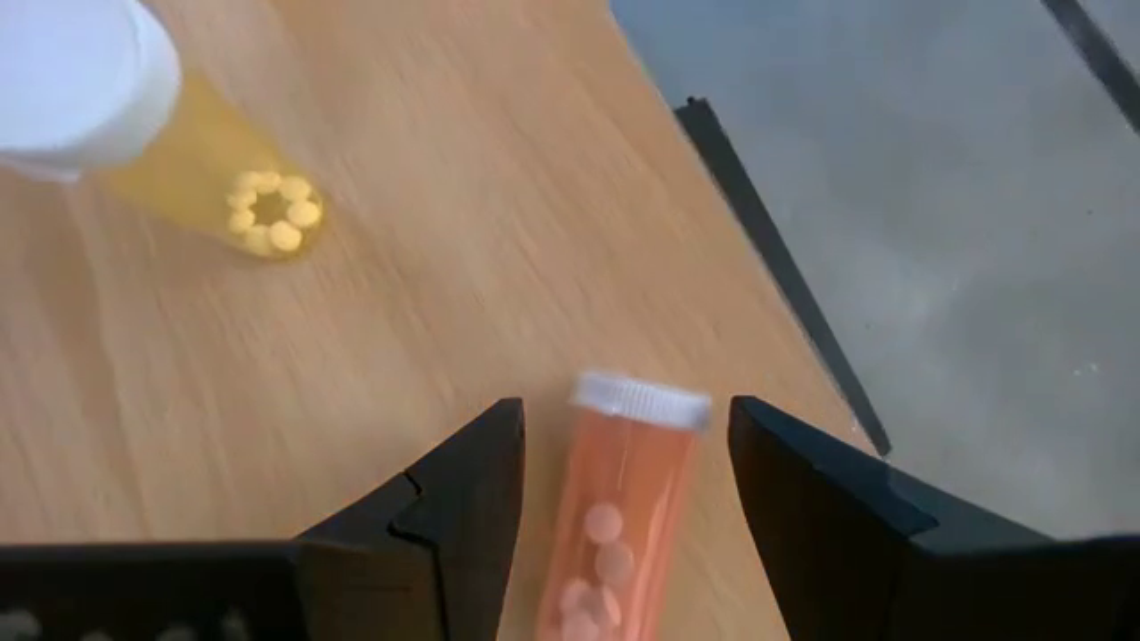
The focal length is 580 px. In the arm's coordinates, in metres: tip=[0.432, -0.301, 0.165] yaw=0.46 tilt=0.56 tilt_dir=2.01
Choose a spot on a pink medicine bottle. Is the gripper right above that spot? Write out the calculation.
Pink medicine bottle: at (643, 419)
Where the gripper would land: (635, 421)
Offset right in the image ≈ 0.001 m
Offset up in the image ≈ 0.000 m
Image right, in the arm's axes = (cos(yaw), sin(yaw)) = (cos(0.46), sin(0.46)) = (0.896, 0.444)
Image up, in the arm's axes = (-sin(yaw), cos(yaw)) = (-0.444, 0.896)
Move = offset right × image right + offset up × image up = 0.001 × (0.896, 0.444) + 0.000 × (-0.444, 0.896) = (0.001, 0.000) m
New position = tip + move = (0.432, -0.301) + (0.001, 0.000) = (0.433, -0.301) m
Distance to move = √(0.001² + 0.000²) = 0.001 m
Lined up (within 0.02 m)? 0.001 < 0.02, so yes
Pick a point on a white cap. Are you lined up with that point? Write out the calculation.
White cap: at (615, 394)
Where the gripper would land: (635, 421)
Offset right in the image ≈ -0.004 m
Offset up in the image ≈ 0.005 m
Image right, in the arm's axes = (cos(yaw), sin(yaw)) = (cos(0.46), sin(0.46)) = (0.896, 0.444)
Image up, in the arm's axes = (-sin(yaw), cos(yaw)) = (-0.444, 0.896)
Move = offset right × image right + offset up × image up = -0.004 × (0.896, 0.444) + 0.005 × (-0.444, 0.896) = (-0.006, 0.003) m
New position = tip + move = (0.432, -0.301) + (-0.006, 0.003) = (0.426, -0.298) m
Distance to move = √((-0.006)² + 0.003²) = 0.007 m
Lined up (within 0.02 m)? 0.007 < 0.02, so yes
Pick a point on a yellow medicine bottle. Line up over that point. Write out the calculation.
Yellow medicine bottle: at (113, 118)
Where the gripper would land: (635, 421)
Offset right in the image ≈ -0.070 m
Offset up in the image ≈ 0.036 m
Image right, in the arm's axes = (cos(yaw), sin(yaw)) = (cos(0.46), sin(0.46)) = (0.896, 0.444)
Image up, in the arm's axes = (-sin(yaw), cos(yaw)) = (-0.444, 0.896)
Move = offset right × image right + offset up × image up = -0.070 × (0.896, 0.444) + 0.036 × (-0.444, 0.896) = (-0.079, 0.001) m
New position = tip + move = (0.432, -0.301) + (-0.079, 0.001) = (0.353, -0.300) m
Distance to move = √((-0.079)² + 0.001²) = 0.079 m
Lined up already (within 0.02 m)? 0.079 ≥ 0.02, so no
